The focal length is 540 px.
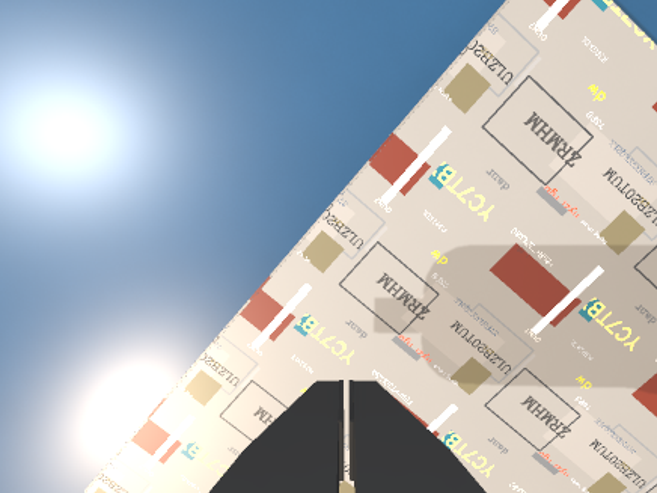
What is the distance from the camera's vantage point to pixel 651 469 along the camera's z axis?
18.1 cm

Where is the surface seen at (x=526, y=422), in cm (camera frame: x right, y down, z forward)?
(6.6, 5.9, 18.0)

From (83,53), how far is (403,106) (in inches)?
4.07

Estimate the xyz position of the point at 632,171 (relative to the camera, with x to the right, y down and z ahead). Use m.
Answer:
(0.088, -0.022, 0.158)

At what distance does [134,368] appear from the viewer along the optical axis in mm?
203

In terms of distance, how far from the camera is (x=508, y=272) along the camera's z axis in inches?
6.62

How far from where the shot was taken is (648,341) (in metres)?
0.170

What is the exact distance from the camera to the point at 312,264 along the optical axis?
17.2cm

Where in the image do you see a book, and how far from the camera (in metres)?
(528, 300), 0.170 metres

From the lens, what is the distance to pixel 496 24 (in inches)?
5.98

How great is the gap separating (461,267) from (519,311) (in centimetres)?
2.3

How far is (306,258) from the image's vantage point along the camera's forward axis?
0.563ft

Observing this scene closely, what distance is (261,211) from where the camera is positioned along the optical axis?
0.185m

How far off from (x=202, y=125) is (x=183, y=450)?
0.113 m
